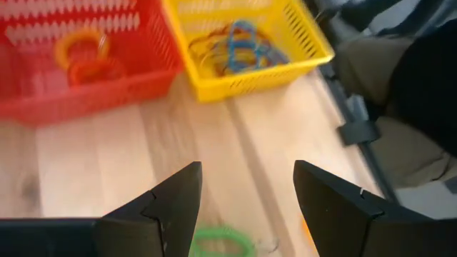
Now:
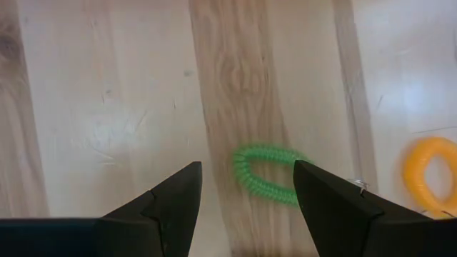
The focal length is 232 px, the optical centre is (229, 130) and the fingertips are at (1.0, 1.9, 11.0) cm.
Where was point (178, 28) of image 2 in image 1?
[142, 160]
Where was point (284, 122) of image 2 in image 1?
[218, 208]
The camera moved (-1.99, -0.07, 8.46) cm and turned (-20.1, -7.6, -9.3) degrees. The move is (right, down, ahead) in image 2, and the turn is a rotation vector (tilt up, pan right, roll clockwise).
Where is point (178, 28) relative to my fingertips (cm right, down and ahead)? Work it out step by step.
In image 1: (142, 160)
Lens distortion: small
Corrected for the turn = (142, 160) rotated by (20.1, 7.6, 9.3) degrees = (177, 66)
Parallax in y = 66 - 28 = 38 px
Pixels from centre = 66 - 130 = -64 px
Depth = (focal length * move down - pixels from centre * move ahead) / parallax = (232 * (-0.07) - (-64) * 8.46) / 38 = (-16.24 - (-541.44)) / 38 = 525.2 / 38 = 13.8 cm
Right of the camera = (x - centre x) * depth / focal length = (178 - 229) * 13.8 / 232 = -3.0 cm
Down from the camera = (y - centre y) * depth / focal length = (28 - 130) * 13.8 / 232 = -6.1 cm
Offset = (right, down, depth) - fingertips = (-3.0, -6.1, 13.8) - (1.0, 1.9, 11.0) = (-4.0, -8.0, 2.8) cm
If I closed now, would that point be between the fingertips? no
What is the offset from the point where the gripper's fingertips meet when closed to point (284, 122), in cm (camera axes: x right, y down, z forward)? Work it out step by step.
In image 1: (218, 208)
Lens distortion: small
Corrected for the turn = (218, 208) rotated by (20.1, 7.6, 9.3) degrees = (243, 124)
Parallax in x = 243 - 284 = -41 px
Pixels from centre = 243 - 229 = 14 px
Depth = (focal length * move right - pixels from centre * move ahead) / parallax = (232 * (-1.99) - 14 * 8.46) / (-41) = (-461.68 - 118.44) / (-41) = -580.12 / (-41) = 14.1 cm
Right of the camera = (x - centre x) * depth / focal length = (284 - 229) * 14.1 / 232 = 3.3 cm
Down from the camera = (y - centre y) * depth / focal length = (122 - 130) * 14.1 / 232 = -0.5 cm
Offset = (right, down, depth) - fingertips = (3.3, -0.5, 14.1) - (1.0, 1.9, 11.0) = (2.3, -2.4, 3.1) cm
If I closed now, would that point be between the fingertips? no
